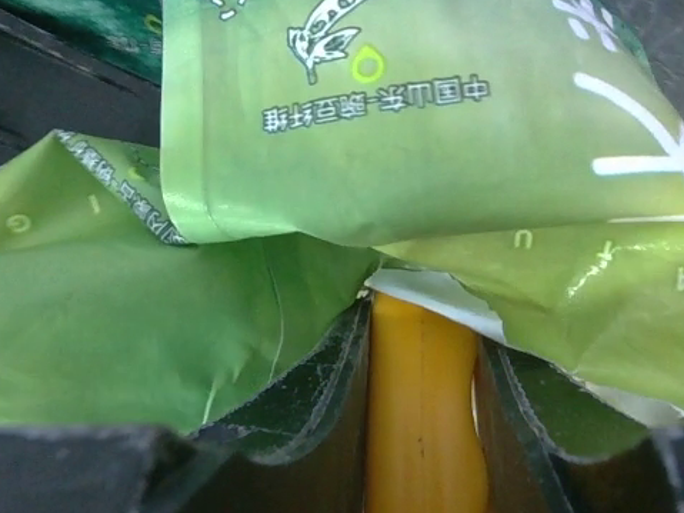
Query: how far point <620, 209> from point <302, 99>
(A) 4.5 in (B) 2.2 in (C) 9.0 in
Result: B
Query: Which of point <529, 290> and point <17, 95> is the camera farther from?
(A) point <529, 290> (B) point <17, 95>
Result: B
Query: What's the distance to point <620, 209> from the camera position?
(A) 6.1 in (B) 3.7 in
Result: B
Query: How far does the camera sit from point <486, 506>?
(A) 4.0 in (B) 2.2 in
Result: A
Query: need distance point <529, 290> to point <17, 95>
(A) 4.8 in (B) 3.0 in
Result: A
Query: Depth estimate for point <426, 355>, please.
(A) 2.7 in (B) 4.3 in (C) 6.9 in
Result: B
Query: please estimate depth for point <302, 99>
(A) 9.0 in (B) 19.3 in (C) 2.0 in (D) 4.2 in
Result: D
